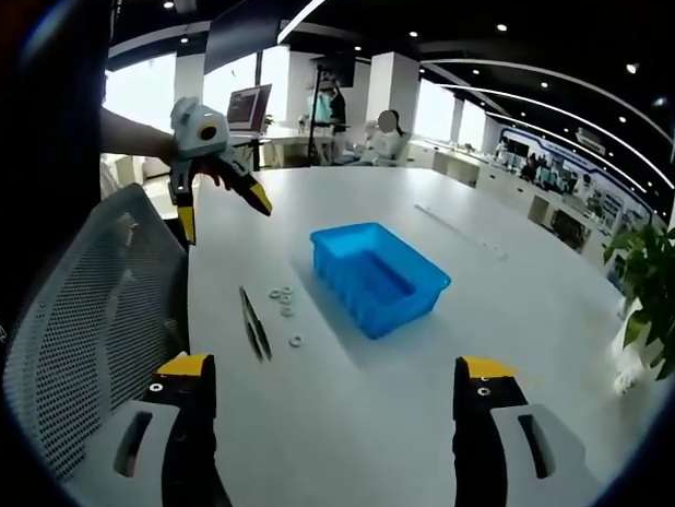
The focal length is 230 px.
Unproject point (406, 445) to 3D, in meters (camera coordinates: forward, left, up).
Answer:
(0.141, -0.059, -0.165)

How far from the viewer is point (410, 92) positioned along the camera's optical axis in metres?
3.549

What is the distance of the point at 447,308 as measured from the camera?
29.0 centimetres

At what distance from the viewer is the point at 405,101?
142.84 inches

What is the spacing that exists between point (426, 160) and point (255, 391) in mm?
3500

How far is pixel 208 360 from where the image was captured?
9.2 cm

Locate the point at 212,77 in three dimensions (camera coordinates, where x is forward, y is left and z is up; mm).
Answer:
(2568, 2089, 2946)

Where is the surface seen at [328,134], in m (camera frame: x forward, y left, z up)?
(2.395, 0.107, 1.357)

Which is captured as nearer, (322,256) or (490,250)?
(322,256)

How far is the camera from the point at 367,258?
37.2cm

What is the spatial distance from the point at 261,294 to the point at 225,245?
0.148 meters

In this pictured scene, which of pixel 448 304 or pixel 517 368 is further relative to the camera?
pixel 448 304

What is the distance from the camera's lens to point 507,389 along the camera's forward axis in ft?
0.201

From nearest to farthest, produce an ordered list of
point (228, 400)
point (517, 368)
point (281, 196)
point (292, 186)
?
1. point (228, 400)
2. point (517, 368)
3. point (281, 196)
4. point (292, 186)

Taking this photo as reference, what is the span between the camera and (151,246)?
0.259m

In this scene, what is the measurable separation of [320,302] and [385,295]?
0.286 feet

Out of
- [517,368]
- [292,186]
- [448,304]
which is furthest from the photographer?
[292,186]

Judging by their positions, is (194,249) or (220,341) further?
(194,249)

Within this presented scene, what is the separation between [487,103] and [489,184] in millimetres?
4544

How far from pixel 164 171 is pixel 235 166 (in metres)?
4.533

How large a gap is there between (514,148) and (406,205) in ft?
16.046

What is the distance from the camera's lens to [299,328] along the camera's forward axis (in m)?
0.248

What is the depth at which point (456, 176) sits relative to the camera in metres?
2.922
